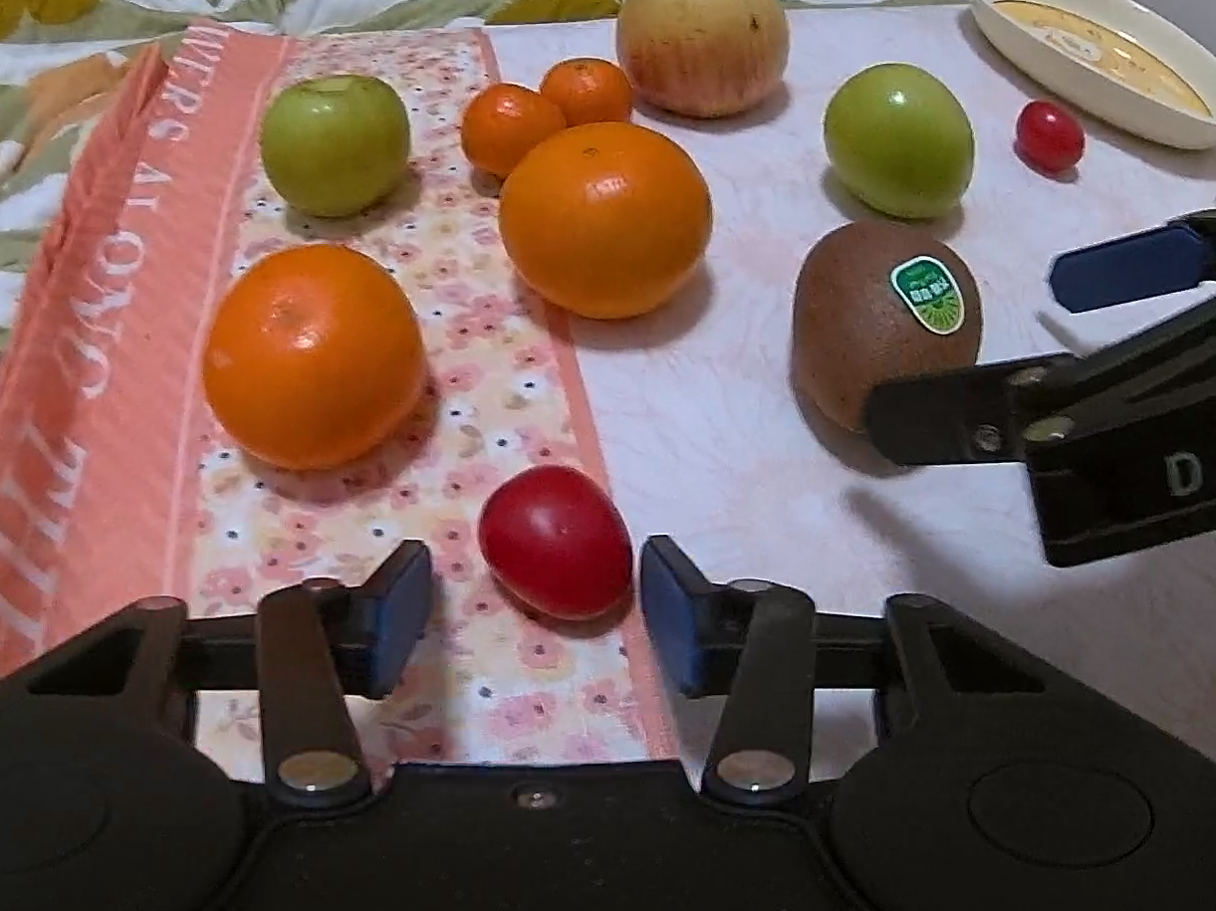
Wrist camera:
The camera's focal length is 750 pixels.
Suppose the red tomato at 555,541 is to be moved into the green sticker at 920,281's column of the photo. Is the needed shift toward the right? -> yes
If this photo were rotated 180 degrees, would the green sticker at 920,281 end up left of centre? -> yes
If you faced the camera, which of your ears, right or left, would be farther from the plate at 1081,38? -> right
